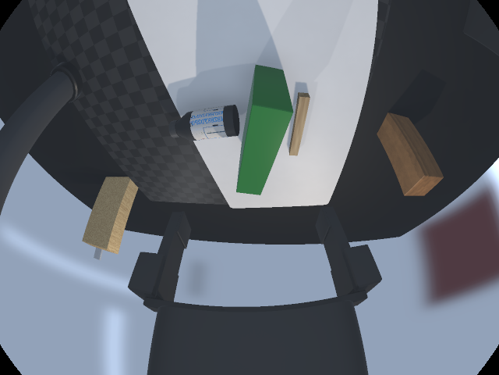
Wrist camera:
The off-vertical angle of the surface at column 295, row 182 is 90 degrees.
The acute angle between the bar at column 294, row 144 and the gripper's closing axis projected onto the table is 89 degrees.
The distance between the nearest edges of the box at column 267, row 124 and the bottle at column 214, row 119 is 7 mm.
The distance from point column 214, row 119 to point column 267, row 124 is 113 mm.
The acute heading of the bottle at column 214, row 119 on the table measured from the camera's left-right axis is 8 degrees.
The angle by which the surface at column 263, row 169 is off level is 0 degrees.
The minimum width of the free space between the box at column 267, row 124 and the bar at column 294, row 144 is 32 mm.
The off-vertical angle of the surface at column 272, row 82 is 0 degrees.
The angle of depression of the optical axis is 32 degrees.
